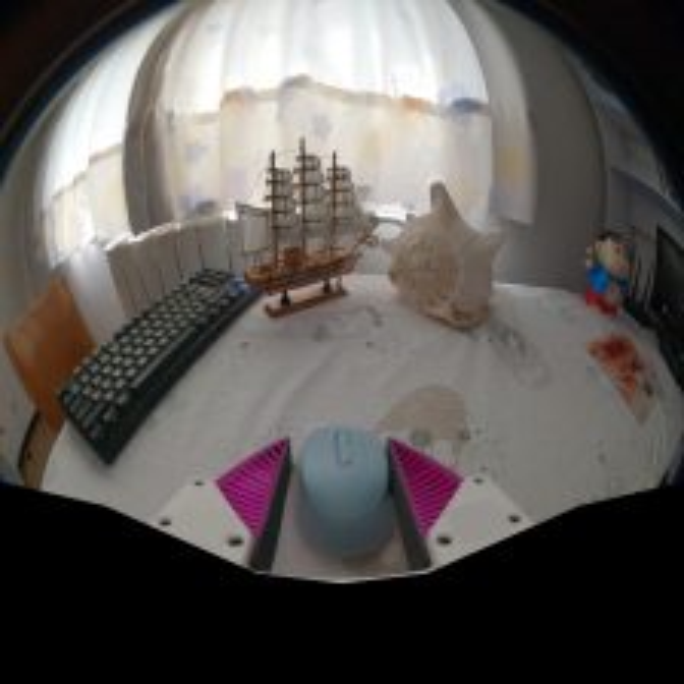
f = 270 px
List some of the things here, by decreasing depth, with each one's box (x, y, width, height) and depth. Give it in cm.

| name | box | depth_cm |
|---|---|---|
| white radiator | [107, 217, 137, 101] | 61.3 |
| white conch shell | [382, 183, 122, 144] | 33.6 |
| wooden model sailing ship | [235, 140, 144, 178] | 30.2 |

